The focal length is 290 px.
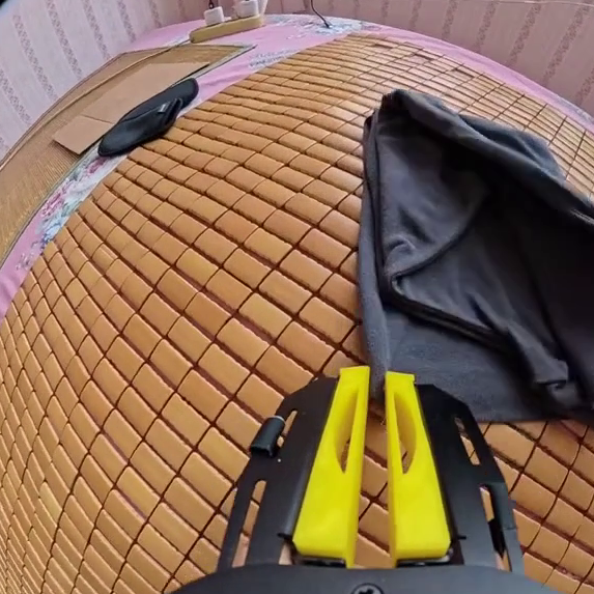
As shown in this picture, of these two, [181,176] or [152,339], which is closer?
[152,339]

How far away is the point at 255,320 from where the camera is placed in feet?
0.779

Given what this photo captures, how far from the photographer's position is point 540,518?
0.397ft

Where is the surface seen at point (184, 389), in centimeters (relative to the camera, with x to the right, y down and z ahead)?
(-9.3, 6.8, 22.3)

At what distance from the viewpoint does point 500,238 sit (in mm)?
233

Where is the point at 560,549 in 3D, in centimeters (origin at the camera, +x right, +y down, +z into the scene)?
(19.6, 19.0, 10.0)

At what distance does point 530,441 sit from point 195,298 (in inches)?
11.93

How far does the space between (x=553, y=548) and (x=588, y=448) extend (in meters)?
0.094

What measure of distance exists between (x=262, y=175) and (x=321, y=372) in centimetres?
22.5

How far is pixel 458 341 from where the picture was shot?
20.2cm

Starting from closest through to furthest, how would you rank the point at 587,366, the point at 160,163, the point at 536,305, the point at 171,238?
the point at 587,366 → the point at 536,305 → the point at 171,238 → the point at 160,163

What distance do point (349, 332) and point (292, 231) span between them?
0.360 ft

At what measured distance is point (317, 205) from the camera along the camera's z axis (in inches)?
11.08

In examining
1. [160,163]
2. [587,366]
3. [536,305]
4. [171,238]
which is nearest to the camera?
[587,366]

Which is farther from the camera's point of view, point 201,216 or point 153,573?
point 201,216

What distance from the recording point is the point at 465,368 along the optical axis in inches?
7.50

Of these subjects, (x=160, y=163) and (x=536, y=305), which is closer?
(x=536, y=305)

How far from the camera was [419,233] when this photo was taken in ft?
0.806

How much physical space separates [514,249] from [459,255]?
0.189ft

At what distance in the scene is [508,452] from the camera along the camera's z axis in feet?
0.503

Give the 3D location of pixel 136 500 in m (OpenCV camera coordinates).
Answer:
(-0.146, 0.151, 0.188)

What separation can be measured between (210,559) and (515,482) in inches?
9.57

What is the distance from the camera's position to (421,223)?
0.817 feet
